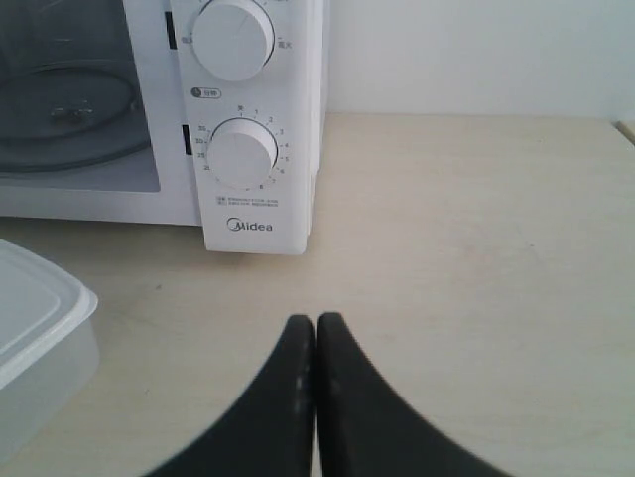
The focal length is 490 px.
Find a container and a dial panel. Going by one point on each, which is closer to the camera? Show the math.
Container: pixel (35, 333), depth ≈ 27.2 cm
Dial panel: pixel (243, 149), depth ≈ 32.5 cm
Compare the depths: 27.2 < 32.5
Closer to the camera: container
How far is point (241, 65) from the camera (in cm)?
29.1
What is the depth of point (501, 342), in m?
0.350
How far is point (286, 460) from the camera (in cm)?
6.2
